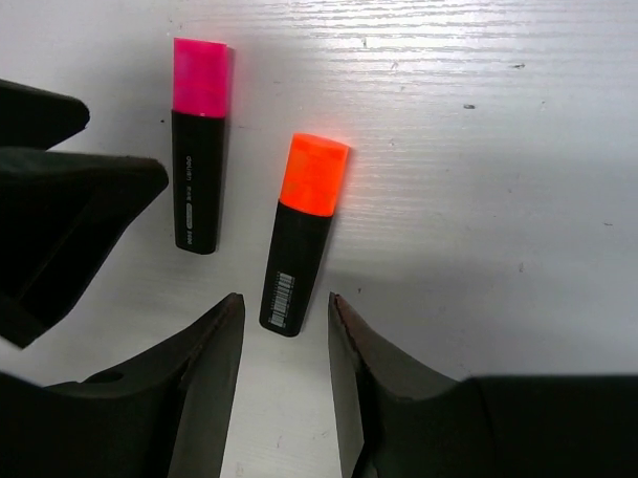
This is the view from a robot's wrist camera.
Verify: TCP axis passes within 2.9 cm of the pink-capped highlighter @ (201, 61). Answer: no
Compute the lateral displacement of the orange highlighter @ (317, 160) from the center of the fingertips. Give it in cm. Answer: About 1.2 cm to the right.
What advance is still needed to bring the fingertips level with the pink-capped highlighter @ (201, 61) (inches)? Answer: Approx. 4.1 in.
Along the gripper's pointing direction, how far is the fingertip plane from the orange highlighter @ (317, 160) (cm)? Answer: About 6.6 cm, forward only.
